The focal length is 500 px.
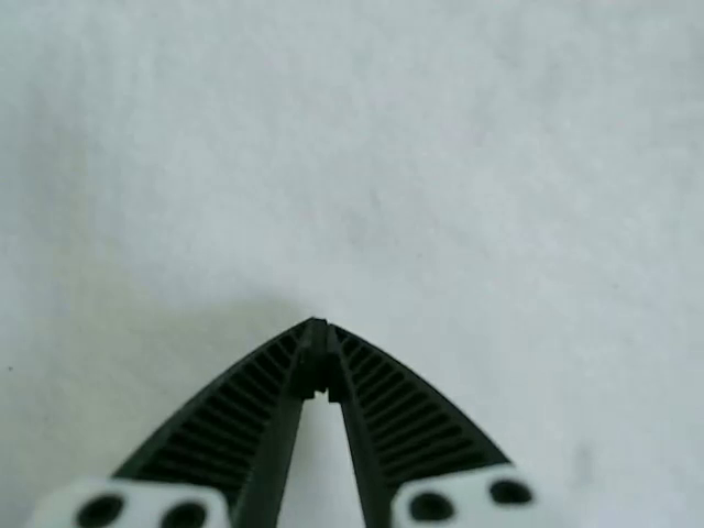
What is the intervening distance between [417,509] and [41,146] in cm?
15.2

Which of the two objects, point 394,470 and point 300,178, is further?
point 300,178

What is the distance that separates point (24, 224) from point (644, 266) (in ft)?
0.591

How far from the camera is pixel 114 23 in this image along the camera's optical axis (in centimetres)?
15.8

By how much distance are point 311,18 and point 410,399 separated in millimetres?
118

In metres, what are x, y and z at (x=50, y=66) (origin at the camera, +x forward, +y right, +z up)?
(0.158, -0.097, 0.063)

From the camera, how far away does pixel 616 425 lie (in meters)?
0.130

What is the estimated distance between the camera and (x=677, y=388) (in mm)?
130

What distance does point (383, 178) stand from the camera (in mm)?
144

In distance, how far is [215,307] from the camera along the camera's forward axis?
0.469ft

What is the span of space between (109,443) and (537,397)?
0.390ft

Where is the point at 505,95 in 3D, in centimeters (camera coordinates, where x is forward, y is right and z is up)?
(14.4, 4.4, 4.9)

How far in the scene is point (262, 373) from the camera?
109mm

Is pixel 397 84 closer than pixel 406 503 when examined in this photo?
No

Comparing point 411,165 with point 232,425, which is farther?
point 411,165

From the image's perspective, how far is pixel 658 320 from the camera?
133 millimetres

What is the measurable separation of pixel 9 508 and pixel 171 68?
13.7cm

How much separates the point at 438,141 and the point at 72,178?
0.111 metres

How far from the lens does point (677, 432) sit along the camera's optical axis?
12.9 centimetres

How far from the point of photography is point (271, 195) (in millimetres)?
146

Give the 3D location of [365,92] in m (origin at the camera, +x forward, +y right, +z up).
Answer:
(0.148, 0.004, 0.051)
